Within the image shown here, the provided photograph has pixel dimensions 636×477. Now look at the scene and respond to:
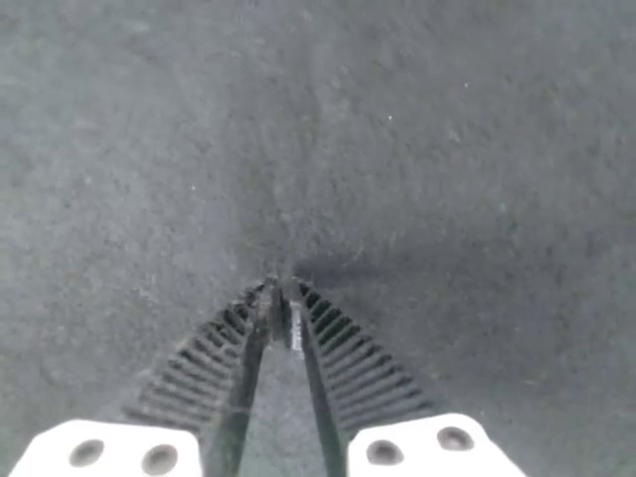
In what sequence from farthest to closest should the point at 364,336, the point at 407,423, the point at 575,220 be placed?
1. the point at 575,220
2. the point at 364,336
3. the point at 407,423

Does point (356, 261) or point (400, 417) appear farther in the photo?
point (356, 261)

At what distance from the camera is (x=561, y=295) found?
124 millimetres

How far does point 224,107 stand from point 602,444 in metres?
0.146

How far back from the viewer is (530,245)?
0.121 meters

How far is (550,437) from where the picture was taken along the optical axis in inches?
5.26

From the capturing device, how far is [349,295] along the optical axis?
12.8 centimetres

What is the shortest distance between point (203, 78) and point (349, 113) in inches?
1.54

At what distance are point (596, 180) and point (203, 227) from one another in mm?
105

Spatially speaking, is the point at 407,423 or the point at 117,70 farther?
the point at 117,70

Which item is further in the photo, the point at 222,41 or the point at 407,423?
the point at 222,41

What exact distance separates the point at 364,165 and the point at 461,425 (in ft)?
0.222

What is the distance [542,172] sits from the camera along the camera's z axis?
11.7 cm

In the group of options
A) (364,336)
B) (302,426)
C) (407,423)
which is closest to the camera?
(407,423)

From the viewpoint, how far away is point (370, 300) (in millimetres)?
128

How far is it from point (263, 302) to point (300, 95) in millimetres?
54

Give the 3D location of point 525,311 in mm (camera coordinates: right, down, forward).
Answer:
(59, 22, 125)

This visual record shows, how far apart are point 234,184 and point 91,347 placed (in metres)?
0.067

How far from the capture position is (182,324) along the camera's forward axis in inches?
5.23

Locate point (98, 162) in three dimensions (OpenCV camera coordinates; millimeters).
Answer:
(-58, -19, 124)

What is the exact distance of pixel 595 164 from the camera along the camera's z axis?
4.56 inches

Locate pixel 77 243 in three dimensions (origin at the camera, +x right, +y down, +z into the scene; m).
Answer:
(-0.067, 0.004, 0.129)

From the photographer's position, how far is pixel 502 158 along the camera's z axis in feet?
0.385
